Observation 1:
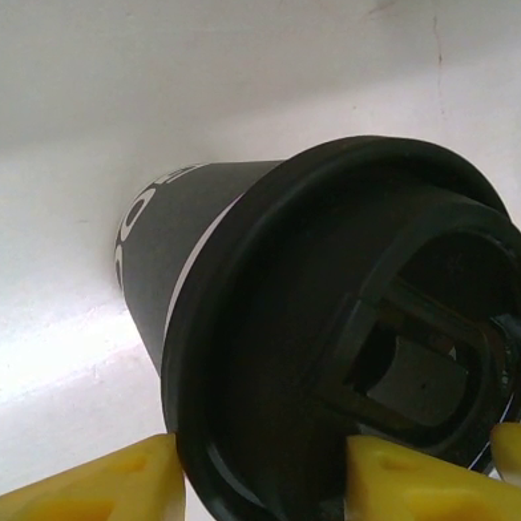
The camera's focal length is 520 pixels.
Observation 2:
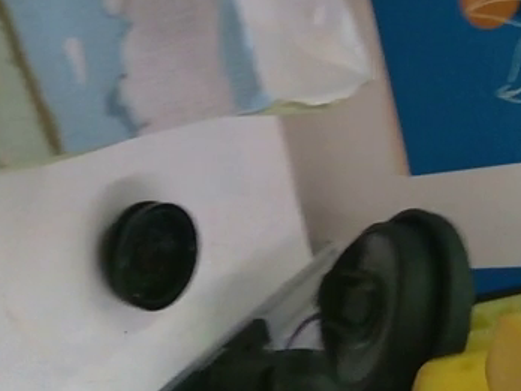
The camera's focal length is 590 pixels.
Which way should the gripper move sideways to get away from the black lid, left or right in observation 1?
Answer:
Left
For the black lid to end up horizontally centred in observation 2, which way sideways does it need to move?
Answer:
Right
